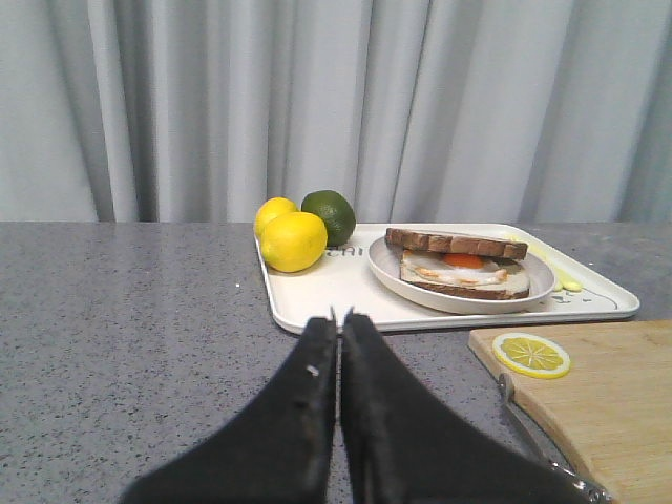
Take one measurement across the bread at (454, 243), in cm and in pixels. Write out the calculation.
Actual size ≈ 15.2 cm
Endpoints: (385, 237), (526, 250)
Apparent size = √((526 − 385)² + (250 − 237)²) = 142 px
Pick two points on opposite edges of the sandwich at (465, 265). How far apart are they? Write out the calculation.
Actual size ≈ 13.5 cm
Endpoints: (401, 258), (526, 272)
Apparent size = √((526 − 401)² + (272 − 258)²) = 126 px
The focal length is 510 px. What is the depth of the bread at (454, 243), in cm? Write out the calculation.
Depth = focal length × actual size ÷ apparent size = 510 × 15.2 ÷ 142 = 54.6 cm
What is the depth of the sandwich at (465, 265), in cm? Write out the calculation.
Depth = focal length × actual size ÷ apparent size = 510 × 13.5 ÷ 126 = 54.6 cm
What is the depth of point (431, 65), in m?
0.709
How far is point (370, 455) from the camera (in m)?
0.075
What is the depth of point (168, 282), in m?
0.523
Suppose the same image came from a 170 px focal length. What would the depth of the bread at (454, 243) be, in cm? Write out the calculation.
Depth = focal length × actual size ÷ apparent size = 170 × 15.2 ÷ 142 = 18.2 cm
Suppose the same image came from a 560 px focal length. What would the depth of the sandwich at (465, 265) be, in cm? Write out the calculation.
Depth = focal length × actual size ÷ apparent size = 560 × 13.5 ÷ 126 = 60.0 cm
